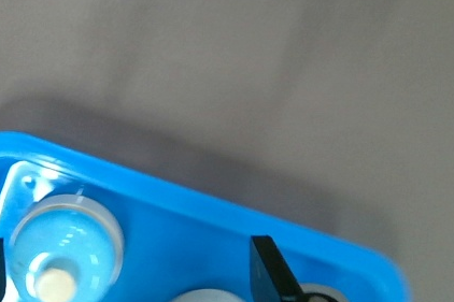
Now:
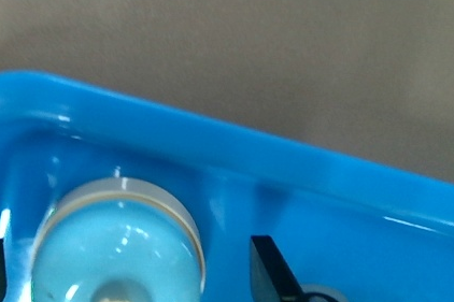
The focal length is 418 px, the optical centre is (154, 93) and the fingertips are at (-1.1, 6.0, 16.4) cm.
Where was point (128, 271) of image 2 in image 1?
[68, 253]
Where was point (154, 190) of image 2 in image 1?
[95, 206]
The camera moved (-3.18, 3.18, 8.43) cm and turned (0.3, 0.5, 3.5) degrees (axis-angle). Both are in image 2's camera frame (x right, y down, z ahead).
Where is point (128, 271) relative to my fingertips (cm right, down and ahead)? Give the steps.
Same point in image 1: (68, 253)
Lens distortion: small
With the camera's turn undone = (68, 253) rotated by (-0.3, -0.5, -3.5) degrees = (74, 261)
Shift in x = 74 − 128 = -54 px
Pixels from centre = 74 − 154 = -80 px
Depth = (focal length × move right − pixels from centre × move ahead) / shift = (418 × (-3.18) − (-80) × 8.43) / (-54) = (-1329.24 − (-674.4)) / (-54) = -654.84 / (-54) = 12.1 cm
Right of the camera = (x − centre x) × depth / focal length = (128 − 154) × 12.1 / 418 = -0.8 cm
Down from the camera = (y − centre y) × depth / focal length = (271 − 93) × 12.1 / 418 = 5.2 cm
From the fingertips = (right, down, depth) − fingertips = (-0.8, 5.2, 12.1) − (-1.1, 6.0, 16.4) = (0.3, -0.8, -4.3) cm
If I closed now, would that point be between the fingertips? maybe
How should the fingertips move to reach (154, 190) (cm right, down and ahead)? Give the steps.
Same point in image 1: (95, 206)
Lens distortion: small
With the camera's turn undone = (95, 206) rotated by (-0.3, -0.5, -3.5) degrees = (98, 212)
Shift in x = 98 − 154 = -56 px
Pixels from centre = 98 − 154 = -56 px
Depth = (focal length × move right − pixels from centre × move ahead) / shift = (418 × (-3.18) − (-56) × 8.43) / (-56) = (-1329.24 − (-472.08)) / (-56) = -857.16 / (-56) = 15.3 cm
Right of the camera = (x − centre x) × depth / focal length = (154 − 154) × 15.3 / 418 = 0.0 cm
Down from the camera = (y − centre y) × depth / focal length = (190 − 93) × 15.3 / 418 = 3.6 cm
From the fingertips = (right, down, depth) − fingertips = (0.0, 3.6, 15.3) − (-1.1, 6.0, 16.4) = (1.1, -2.4, -1.1) cm
If I closed now, would that point be between the fingertips? no
